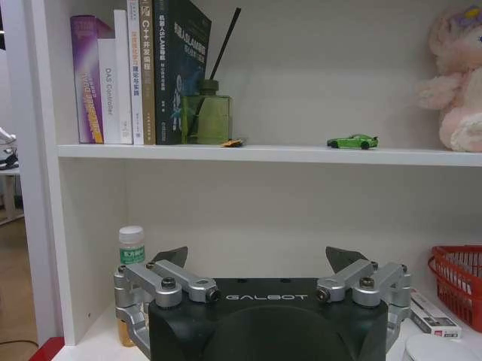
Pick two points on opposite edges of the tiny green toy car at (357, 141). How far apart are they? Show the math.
True span ≈ 8.2 cm
Edge pixels: (327, 141), (378, 142)
Apparent span = √((378 − 327)² + (142 − 141)²) = 51 px
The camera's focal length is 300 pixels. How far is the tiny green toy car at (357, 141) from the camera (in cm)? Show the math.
Depth = focal length × true span / apparent span = 300 × 8.2 / 51 = 48.2 cm
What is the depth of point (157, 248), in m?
0.73
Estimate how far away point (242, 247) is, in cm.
72.3
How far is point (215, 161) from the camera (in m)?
0.69
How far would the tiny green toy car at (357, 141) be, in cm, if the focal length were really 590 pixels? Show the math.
Depth = focal length × true span / apparent span = 590 × 8.2 / 51 = 94.9 cm
